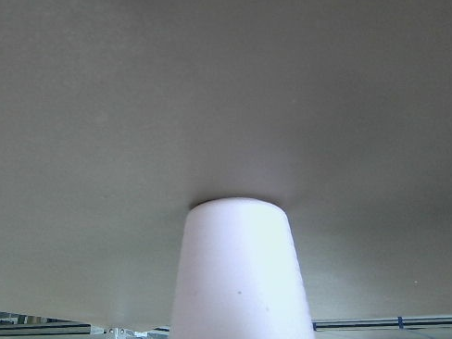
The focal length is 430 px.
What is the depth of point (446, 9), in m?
0.106
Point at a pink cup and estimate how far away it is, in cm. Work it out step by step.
Location: (244, 274)
Edge pixels: (179, 268), (299, 268)
Apparent span = 299 - 179 = 120 px
Actual span ≈ 6.0 cm
Depth = focal length * actual span / apparent span = 430 * 6.0 / 120 = 21.5 cm
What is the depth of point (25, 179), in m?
0.211
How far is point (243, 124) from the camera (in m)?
0.159
